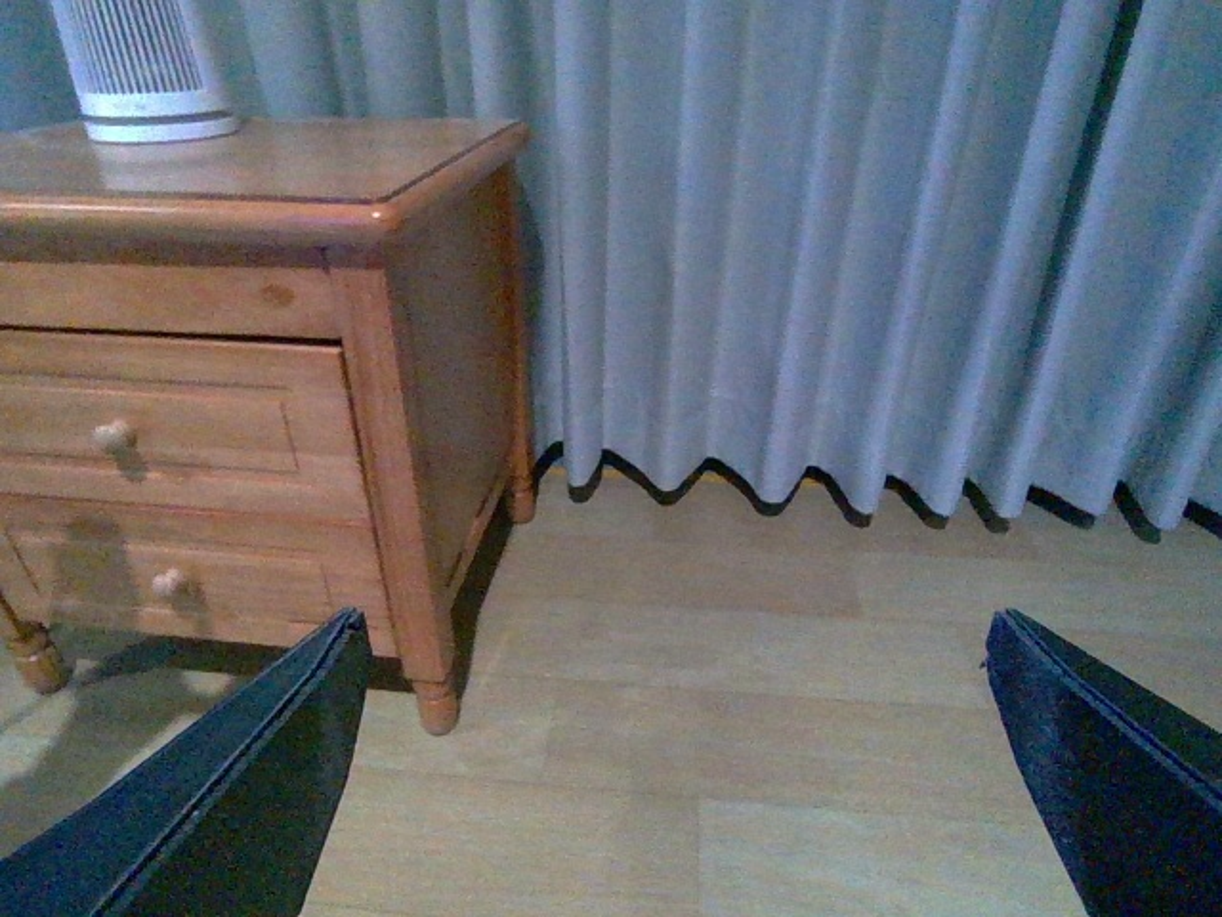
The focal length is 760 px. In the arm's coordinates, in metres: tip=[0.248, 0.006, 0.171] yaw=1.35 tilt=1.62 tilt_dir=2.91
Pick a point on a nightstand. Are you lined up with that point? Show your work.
Nightstand: pixel (411, 213)
Going straight down, the gripper lands: below the image
Error right in the image: about -0.132 m
Error up in the image: about 0.414 m
Image right, in the arm's axes = (cos(yaw), sin(yaw)) = (cos(1.35), sin(1.35)) = (0.219, 0.976)
Image up, in the arm's axes = (-sin(yaw), cos(yaw)) = (-0.976, 0.219)
Move = error right * image right + error up * image up = -0.132 * (0.219, 0.976) + 0.414 * (-0.976, 0.219) = (-0.433, -0.038) m
New position = tip + move = (0.248, 0.006) + (-0.433, -0.038) = (-0.185, -0.032) m
Distance to move = sqrt((-0.433)^2 + (-0.038)^2) = 0.435 m
Lined up (within 0.02 m)? 0.435 >= 0.02, so no
